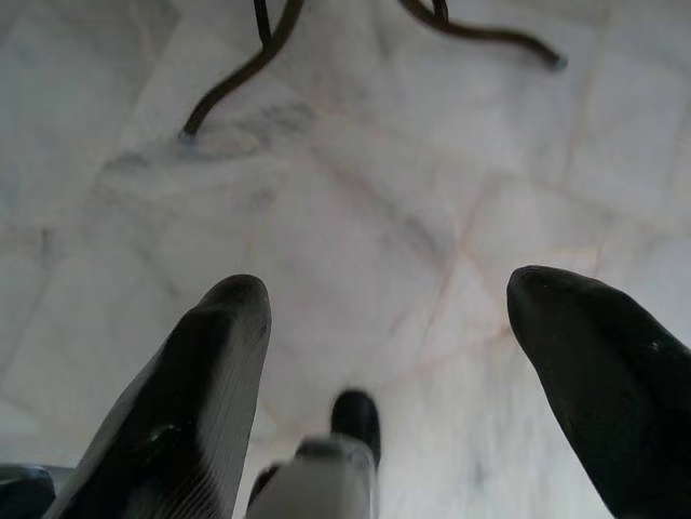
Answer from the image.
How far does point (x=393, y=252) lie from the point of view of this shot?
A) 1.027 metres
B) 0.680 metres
B
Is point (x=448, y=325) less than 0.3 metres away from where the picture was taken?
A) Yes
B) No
B
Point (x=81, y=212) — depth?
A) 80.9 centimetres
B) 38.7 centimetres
A
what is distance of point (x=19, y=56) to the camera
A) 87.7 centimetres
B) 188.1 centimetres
A
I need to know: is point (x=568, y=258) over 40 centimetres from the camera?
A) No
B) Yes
B
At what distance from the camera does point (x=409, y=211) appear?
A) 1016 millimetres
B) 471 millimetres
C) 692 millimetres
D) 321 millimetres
C
